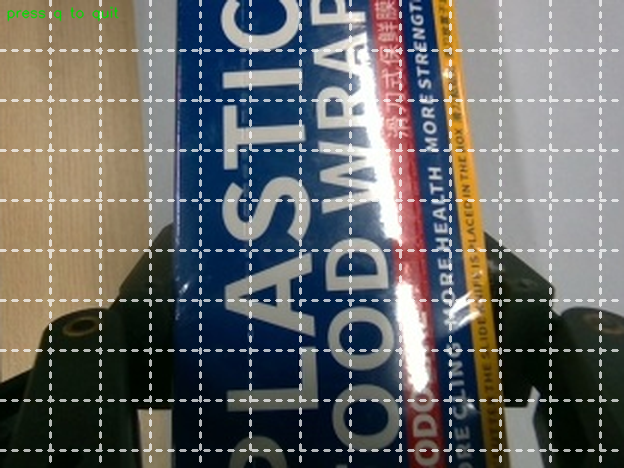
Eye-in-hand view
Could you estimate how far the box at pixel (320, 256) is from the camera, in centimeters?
6.0

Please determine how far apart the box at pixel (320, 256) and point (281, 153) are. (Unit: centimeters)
1.6

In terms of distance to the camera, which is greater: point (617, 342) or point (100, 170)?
point (100, 170)

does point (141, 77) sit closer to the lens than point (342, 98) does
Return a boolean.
false

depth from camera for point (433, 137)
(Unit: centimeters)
6.3

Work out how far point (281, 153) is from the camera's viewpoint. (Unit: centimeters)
6.2

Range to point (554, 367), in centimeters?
6.6

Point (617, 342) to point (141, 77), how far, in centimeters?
17.1

